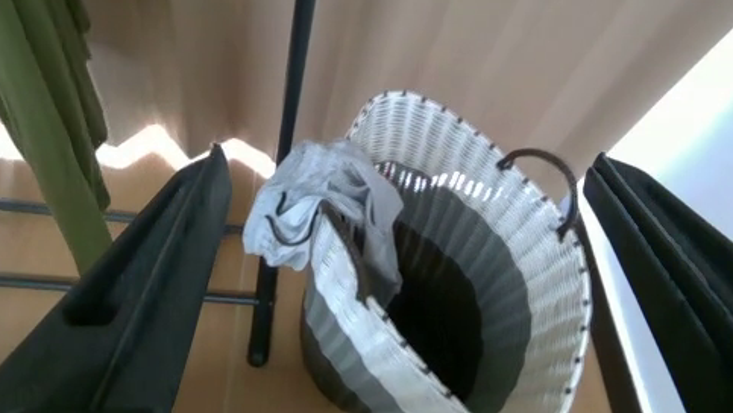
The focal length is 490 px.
1. closer one? the surface at (650, 114) / the surface at (726, 201)
the surface at (726, 201)
2. Kindly provide the distance between the surface at (726, 201) and the surface at (8, 287). A rough figure will do. Spell it out.
one hundred twenty-six centimetres
3. Is the surface at (671, 43) located more distant from the camera compared to the surface at (621, 410)?
no
4. How far is the surface at (378, 272) from me, looking through this camera? A rough figure will do. Spell it out.
seventy-two centimetres
5. What's the depth to the surface at (32, 255)? A rough figure will do. Spell it out.
eighty-six centimetres
6. Estimate how far the surface at (32, 255) lies from the surface at (671, 43) in the physical scene. A rough figure will do. Spell it out.
one hundred twenty centimetres
7. Depth to the surface at (8, 287), please. A rough figure will do. Spell it out.
eighty-four centimetres
